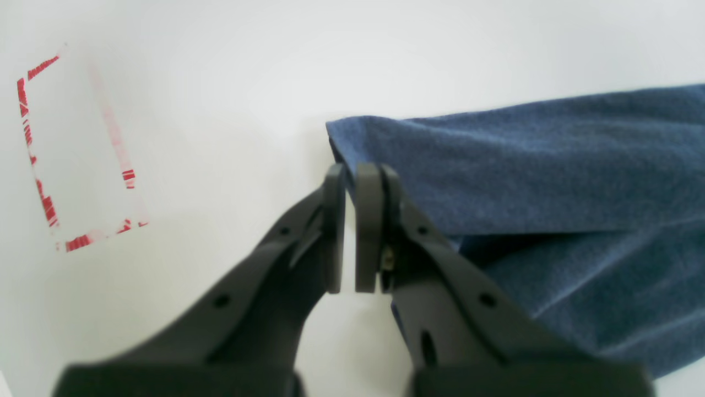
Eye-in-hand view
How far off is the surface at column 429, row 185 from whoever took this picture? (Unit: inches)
6.8

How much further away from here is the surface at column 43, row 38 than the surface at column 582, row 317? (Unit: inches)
3.0

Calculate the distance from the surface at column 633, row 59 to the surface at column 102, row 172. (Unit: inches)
14.9

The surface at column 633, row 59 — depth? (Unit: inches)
7.1

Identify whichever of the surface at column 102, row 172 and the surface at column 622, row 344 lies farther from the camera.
surface at column 102, row 172

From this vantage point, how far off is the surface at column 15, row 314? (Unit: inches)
9.6

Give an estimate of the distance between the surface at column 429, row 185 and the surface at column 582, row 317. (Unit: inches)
4.5

